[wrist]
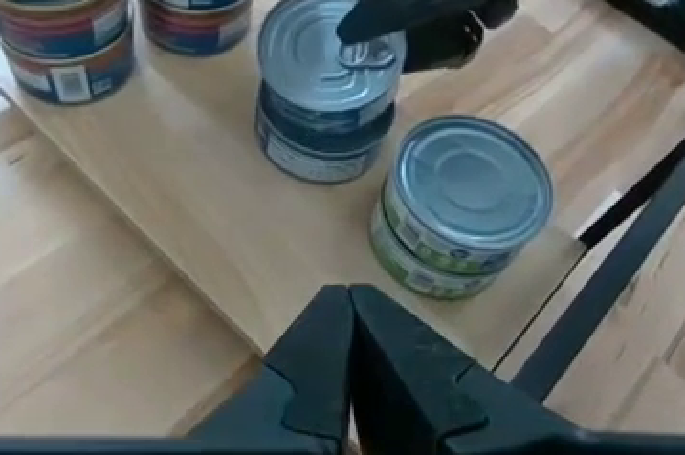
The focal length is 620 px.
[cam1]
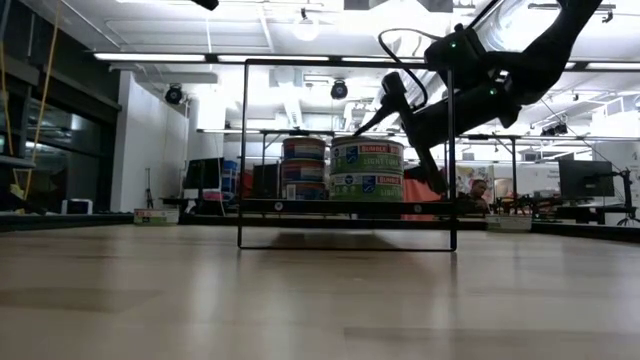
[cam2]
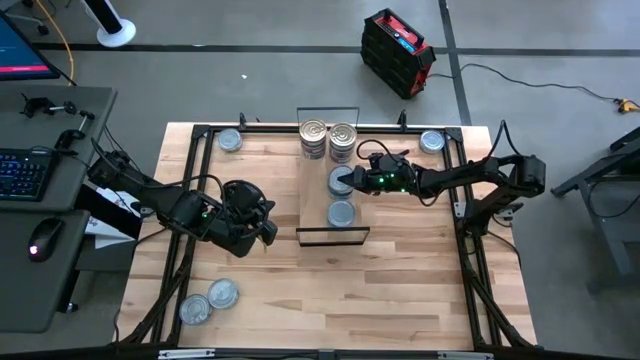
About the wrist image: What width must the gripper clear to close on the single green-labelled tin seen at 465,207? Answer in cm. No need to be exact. Around 8 centimeters across.
